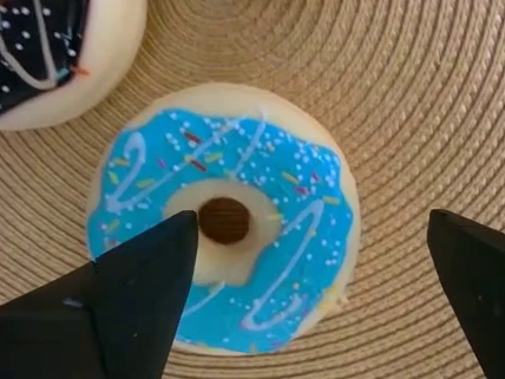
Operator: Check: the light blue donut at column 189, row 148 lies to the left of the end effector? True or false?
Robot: true
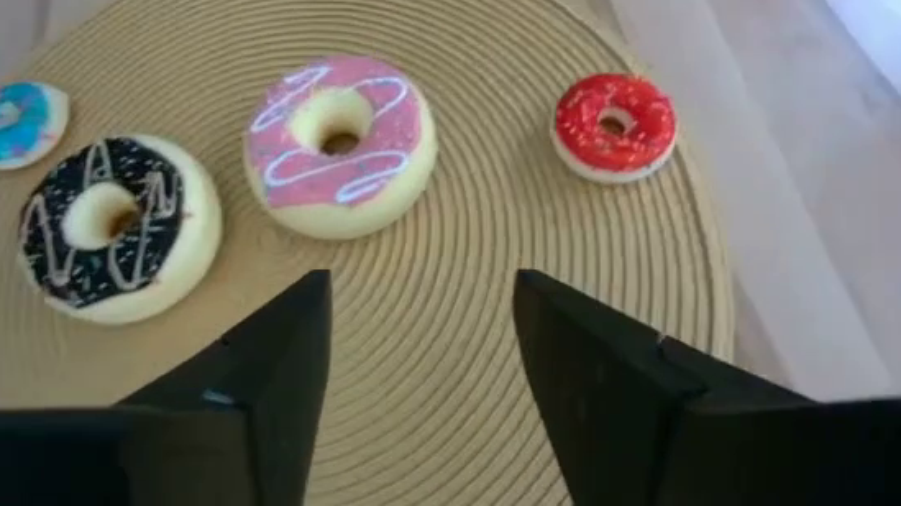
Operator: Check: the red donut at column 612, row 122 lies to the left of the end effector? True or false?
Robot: false
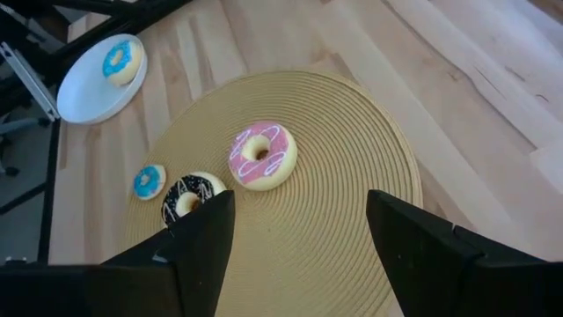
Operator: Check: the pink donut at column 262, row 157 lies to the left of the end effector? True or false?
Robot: true
